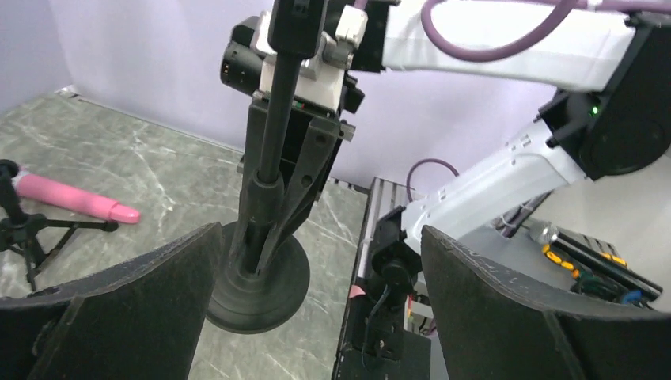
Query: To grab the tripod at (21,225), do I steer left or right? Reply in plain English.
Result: The side of the gripper that the tripod at (21,225) is on is the left.
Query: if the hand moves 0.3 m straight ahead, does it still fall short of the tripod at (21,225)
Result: No
